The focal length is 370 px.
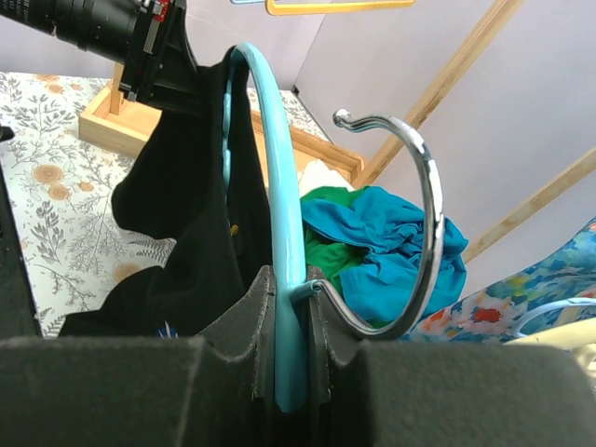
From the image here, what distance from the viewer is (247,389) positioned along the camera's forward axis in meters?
0.06

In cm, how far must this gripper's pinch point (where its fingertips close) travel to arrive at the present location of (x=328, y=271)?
36.3

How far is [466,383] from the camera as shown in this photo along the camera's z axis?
0.03m

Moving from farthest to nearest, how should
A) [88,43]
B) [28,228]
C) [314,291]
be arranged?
[28,228] → [88,43] → [314,291]

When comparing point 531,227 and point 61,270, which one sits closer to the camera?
point 61,270

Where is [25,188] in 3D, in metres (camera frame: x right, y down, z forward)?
(-0.406, -0.058, 0.538)

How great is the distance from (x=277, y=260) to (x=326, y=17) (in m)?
1.02

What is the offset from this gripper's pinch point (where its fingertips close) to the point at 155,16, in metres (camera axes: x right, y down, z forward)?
(-0.117, -0.195, 0.152)

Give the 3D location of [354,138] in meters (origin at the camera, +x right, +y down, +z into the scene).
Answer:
(0.146, -0.234, 0.957)

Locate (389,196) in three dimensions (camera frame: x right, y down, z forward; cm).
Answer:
(14.9, -5.1, 59.5)

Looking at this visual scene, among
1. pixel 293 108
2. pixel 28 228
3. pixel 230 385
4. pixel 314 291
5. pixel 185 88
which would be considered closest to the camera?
pixel 230 385

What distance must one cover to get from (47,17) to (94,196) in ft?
1.10

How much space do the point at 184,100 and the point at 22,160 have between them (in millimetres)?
376

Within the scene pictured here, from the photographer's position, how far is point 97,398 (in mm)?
31

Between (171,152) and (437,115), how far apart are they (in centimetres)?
59.2

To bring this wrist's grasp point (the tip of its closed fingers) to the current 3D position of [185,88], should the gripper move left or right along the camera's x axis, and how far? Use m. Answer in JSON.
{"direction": "left", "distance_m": 0.109}

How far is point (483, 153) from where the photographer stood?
0.72 metres

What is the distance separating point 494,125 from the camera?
0.69 m

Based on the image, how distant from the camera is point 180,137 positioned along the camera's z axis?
15.60 inches

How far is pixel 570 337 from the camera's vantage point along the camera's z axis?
16.9cm

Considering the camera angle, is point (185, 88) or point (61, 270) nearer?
point (185, 88)

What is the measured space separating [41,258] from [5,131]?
207mm

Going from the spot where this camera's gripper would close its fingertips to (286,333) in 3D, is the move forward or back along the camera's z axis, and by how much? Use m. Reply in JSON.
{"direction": "back", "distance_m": 0.037}

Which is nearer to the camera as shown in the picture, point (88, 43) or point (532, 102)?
point (88, 43)

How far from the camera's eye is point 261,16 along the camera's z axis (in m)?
0.88

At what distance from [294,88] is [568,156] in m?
0.75

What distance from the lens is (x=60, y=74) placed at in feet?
2.42
